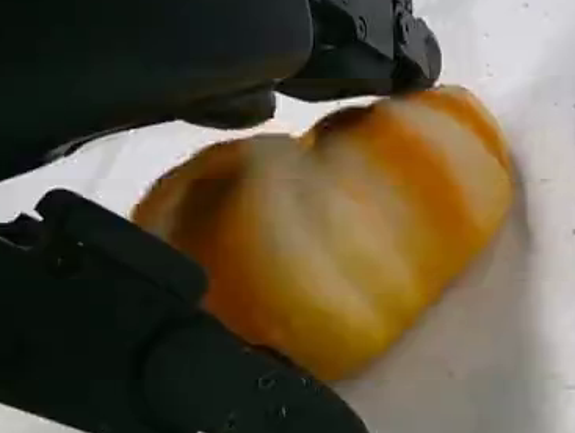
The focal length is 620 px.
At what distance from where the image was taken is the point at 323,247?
0.429 feet

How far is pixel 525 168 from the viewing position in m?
0.17

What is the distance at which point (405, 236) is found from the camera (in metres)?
0.14

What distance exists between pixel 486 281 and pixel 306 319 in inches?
2.02

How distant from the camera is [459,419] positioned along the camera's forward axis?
128 millimetres

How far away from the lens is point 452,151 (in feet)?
0.47

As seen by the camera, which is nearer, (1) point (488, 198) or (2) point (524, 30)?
(1) point (488, 198)

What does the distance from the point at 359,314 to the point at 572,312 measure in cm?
4.8

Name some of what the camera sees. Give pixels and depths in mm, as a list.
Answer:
- bread [332, 231]: 132 mm

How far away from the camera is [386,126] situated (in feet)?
0.46

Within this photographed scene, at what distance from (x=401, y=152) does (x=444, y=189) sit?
0.01m

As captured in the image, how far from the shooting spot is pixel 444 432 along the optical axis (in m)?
0.13

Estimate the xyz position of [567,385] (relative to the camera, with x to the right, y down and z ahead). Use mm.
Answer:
(57, 35, 122)

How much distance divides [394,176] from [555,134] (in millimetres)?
66

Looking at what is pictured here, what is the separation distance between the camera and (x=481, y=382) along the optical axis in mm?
132

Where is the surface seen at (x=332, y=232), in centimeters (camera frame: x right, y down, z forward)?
(1.0, 0.4, 13.2)

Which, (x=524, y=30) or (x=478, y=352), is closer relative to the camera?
(x=478, y=352)
